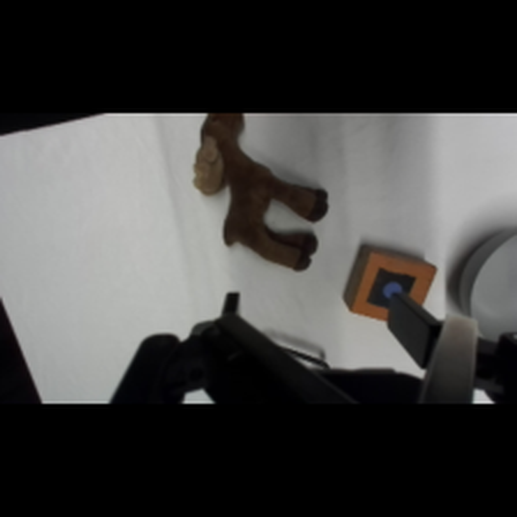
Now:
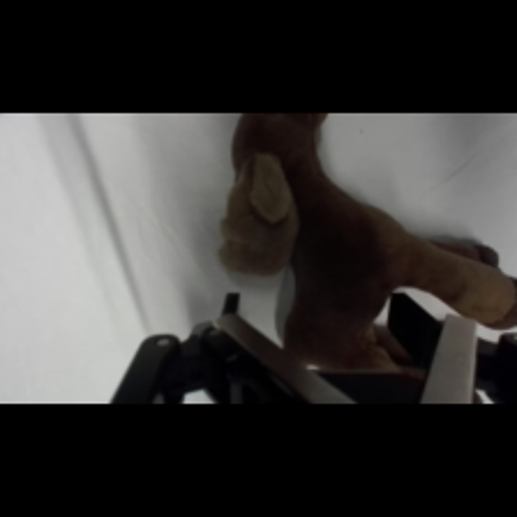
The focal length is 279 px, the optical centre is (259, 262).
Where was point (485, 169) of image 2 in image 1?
[321, 151]
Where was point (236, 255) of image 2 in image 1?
[198, 179]
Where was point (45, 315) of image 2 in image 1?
[110, 213]
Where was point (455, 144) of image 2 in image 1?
[306, 138]
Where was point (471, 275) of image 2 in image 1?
[293, 191]
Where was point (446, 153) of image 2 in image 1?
[302, 143]
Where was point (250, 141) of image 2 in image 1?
[205, 131]
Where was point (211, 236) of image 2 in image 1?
[192, 177]
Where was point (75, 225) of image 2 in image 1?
[129, 168]
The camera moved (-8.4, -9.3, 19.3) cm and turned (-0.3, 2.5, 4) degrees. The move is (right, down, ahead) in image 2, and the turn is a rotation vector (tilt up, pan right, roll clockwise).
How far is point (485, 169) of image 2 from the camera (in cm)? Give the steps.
Match in image 1: (321, 151)
Lens distortion: small
Without the rotation = (321, 151) rotated by (0.3, -2.5, -4) degrees = (301, 147)
Shift in x = 301 - 485 = -184 px
Pixels from centre = 301 - 259 = 42 px
Depth = (focal length * move right - pixels from centre * move ahead) / shift = (279 * (-8.4) - 42 * 19.3) / (-184) = (-2343.6 - 810.6) / (-184) = -3154.2 / (-184) = 17.1 cm
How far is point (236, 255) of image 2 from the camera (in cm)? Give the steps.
Match in image 1: (198, 179)
Lens distortion: small
Without the rotation = (198, 179) rotated by (0.3, -2.5, -4) degrees = (179, 181)
Shift in y = 181 - 255 = -74 px
Pixels from centre = 181 - 262 = -81 px
Depth = (focal length * move down - pixels from centre * move ahead) / shift = (279 * (-9.3) - (-81) * 19.3) / (-74) = (-2594.7 - (-1563.3)) / (-74) = -1031.4 / (-74) = 13.9 cm
